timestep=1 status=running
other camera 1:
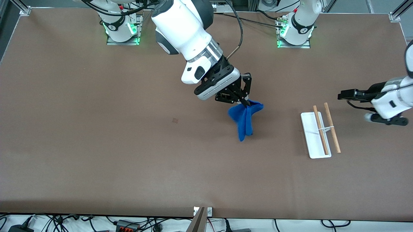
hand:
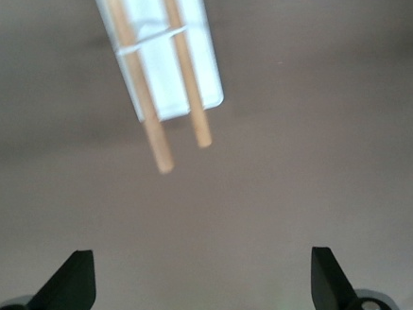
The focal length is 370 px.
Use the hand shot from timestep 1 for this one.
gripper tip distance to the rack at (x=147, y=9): 31 centimeters
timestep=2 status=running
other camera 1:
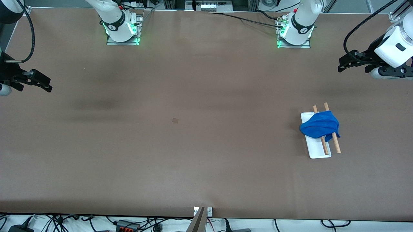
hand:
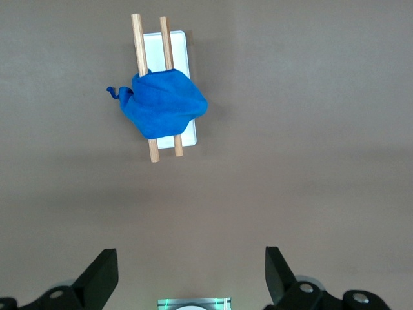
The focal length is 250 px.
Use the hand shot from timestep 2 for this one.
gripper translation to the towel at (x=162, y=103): Left 7 centimeters, up 13 centimeters and forward 26 centimeters
